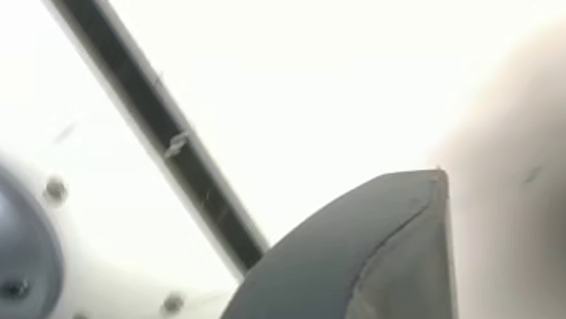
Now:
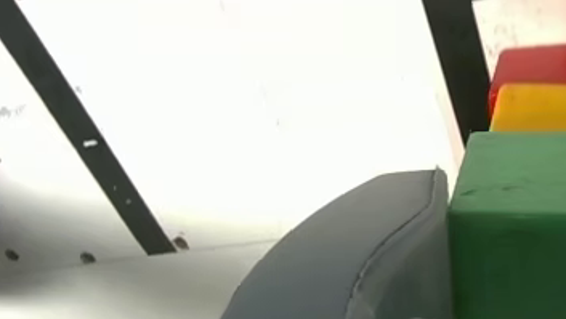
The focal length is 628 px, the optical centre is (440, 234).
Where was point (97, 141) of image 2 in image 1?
[185, 139]
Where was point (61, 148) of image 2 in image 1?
[140, 160]
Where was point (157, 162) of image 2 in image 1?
[258, 152]
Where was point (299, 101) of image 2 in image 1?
[430, 28]
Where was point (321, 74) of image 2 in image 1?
out of view
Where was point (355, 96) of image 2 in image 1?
[498, 6]
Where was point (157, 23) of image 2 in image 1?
out of view
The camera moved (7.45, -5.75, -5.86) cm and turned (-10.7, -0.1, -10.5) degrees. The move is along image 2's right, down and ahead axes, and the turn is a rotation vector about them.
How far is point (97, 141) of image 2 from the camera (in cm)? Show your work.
Same point in image 1: (185, 139)
Lens distortion: small
With the camera's turn undone = (185, 139) rotated by (10.7, 0.1, 10.5) degrees = (206, -34)
Shift in y = -34 − 141 = -175 px
Pixels from centre = -34 − 234 = -268 px
Depth = (focal length × move down − pixels from centre × move ahead) / shift = (628 × (-5.75) − (-268) × (-5.86)) / (-175) = (-3611 − 1570.48) / (-175) = -5181.48 / (-175) = 29.6 cm
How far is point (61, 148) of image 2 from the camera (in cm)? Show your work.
Same point in image 1: (140, 160)
Lens distortion: small
With the camera's turn undone = (140, 160) rotated by (10.7, 0.1, 10.5) degrees = (157, -19)
Shift in y = -19 − 148 = -167 px
Pixels from centre = -19 − 234 = -253 px
Depth = (focal length × move down − pixels from centre × move ahead) / shift = (628 × (-5.75) − (-253) × (-5.86)) / (-167) = (-3611 − 1482.58) / (-167) = -5093.58 / (-167) = 30.5 cm
